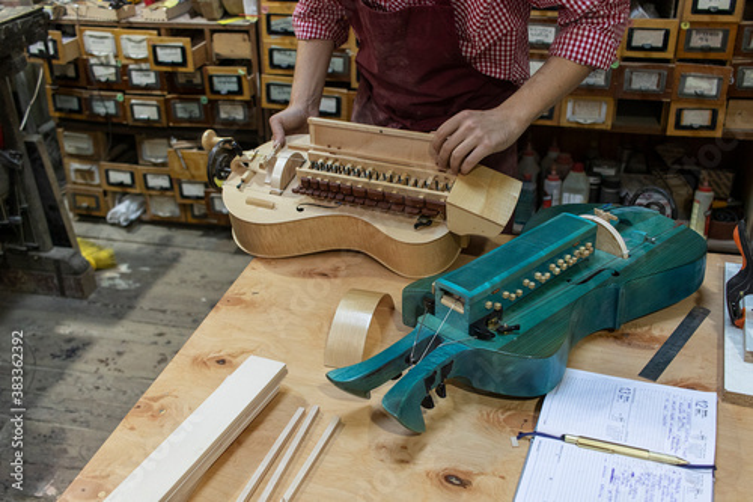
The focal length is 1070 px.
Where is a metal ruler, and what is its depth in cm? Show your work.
Position in the image: (673, 344)
Edges: (646, 379), (704, 308)
Size in pixels = √((704 - 646)² + (379 - 308)²) = 92 px
Real size ≈ 11.8 cm
Distance = focal length × real size / size in pixels = 1070 × 11.8 / 92 = 137.2 cm
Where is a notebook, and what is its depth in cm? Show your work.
Position in the image: (621, 427)
Edges: (529, 449), (716, 436)
Size in pixels = √((716 - 529)² + (449 - 436)²) = 187 px
Real size ≈ 21.5 cm
Distance = focal length × real size / size in pixels = 1070 × 21.5 / 187 = 123.0 cm
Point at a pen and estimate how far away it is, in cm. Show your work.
Position in the image: (624, 449)
Edges: (562, 437), (687, 463)
Size in pixels = √((687 - 562)² + (463 - 437)²) = 128 px
Real size ≈ 14.5 cm
Distance = focal length × real size / size in pixels = 1070 × 14.5 / 128 = 121.2 cm
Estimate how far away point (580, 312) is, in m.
1.349
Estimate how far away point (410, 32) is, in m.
1.614
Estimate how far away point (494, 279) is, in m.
1.300
